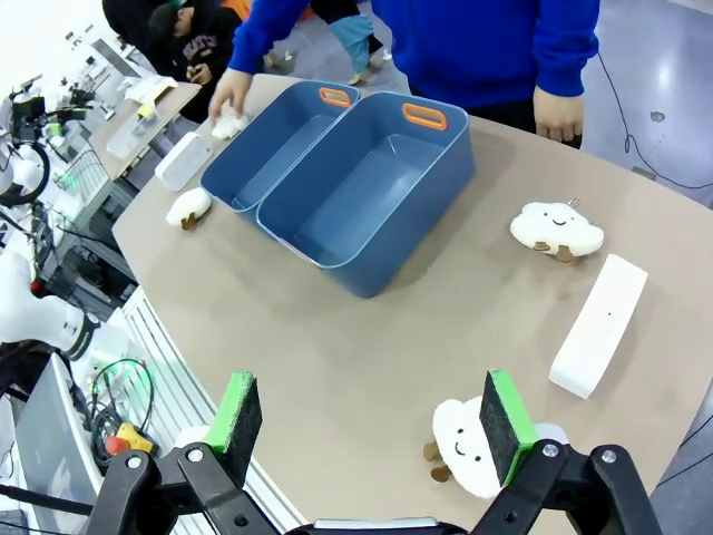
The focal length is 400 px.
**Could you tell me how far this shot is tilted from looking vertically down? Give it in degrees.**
39

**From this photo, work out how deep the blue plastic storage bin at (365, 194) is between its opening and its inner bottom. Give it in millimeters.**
91

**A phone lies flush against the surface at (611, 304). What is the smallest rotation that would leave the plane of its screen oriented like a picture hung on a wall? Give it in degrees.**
86

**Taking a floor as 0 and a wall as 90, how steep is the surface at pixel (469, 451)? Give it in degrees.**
8

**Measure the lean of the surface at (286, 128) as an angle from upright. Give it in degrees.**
5

